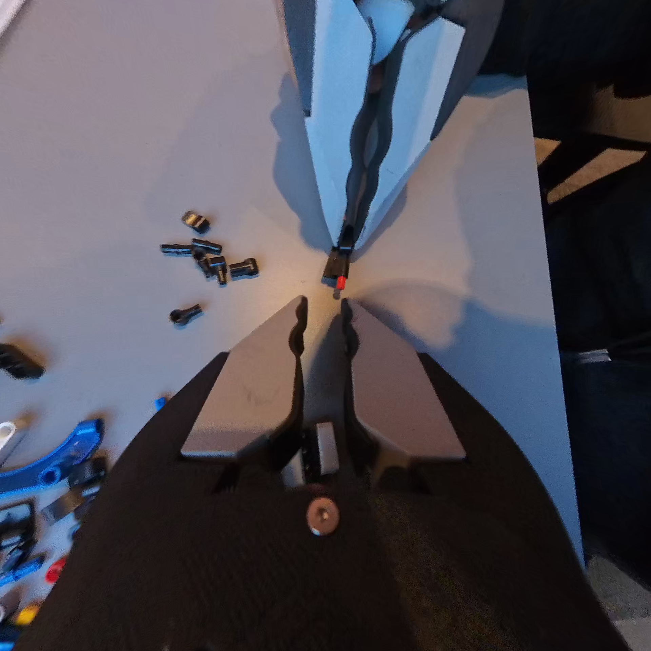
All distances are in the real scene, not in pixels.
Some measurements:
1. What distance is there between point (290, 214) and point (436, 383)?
5.5 inches
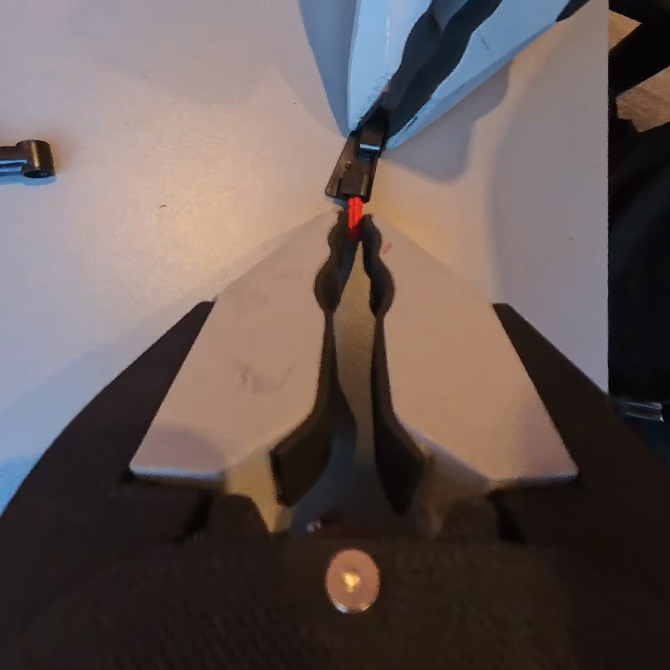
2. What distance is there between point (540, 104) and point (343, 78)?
3.7 inches
